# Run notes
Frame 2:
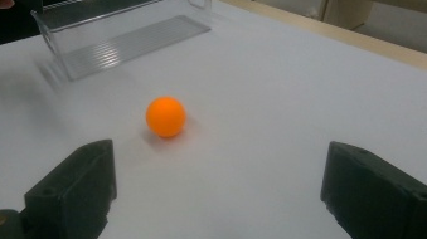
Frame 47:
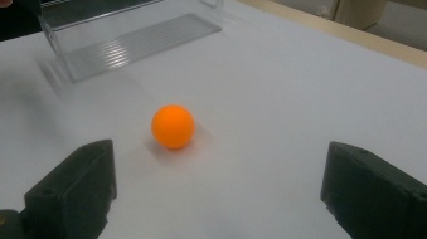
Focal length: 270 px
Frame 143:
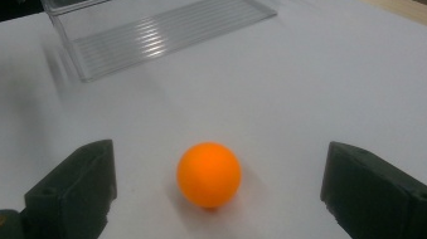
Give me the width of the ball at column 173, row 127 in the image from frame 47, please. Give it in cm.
4.0 centimeters

